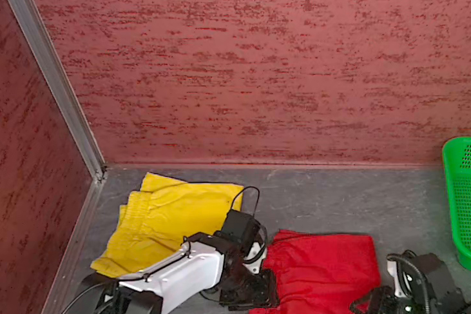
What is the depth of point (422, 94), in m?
1.090
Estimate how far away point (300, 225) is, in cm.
112.8
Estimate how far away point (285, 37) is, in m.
0.977
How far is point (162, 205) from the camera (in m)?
1.101
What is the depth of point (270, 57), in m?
1.018
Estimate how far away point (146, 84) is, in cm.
107.3
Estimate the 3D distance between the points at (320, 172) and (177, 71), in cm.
43.4
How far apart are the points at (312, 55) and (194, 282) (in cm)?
60.0
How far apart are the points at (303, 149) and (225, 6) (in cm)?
42.0
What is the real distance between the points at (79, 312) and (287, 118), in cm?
75.6
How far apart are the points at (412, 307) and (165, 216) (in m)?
0.612
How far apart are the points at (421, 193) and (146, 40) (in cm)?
73.9
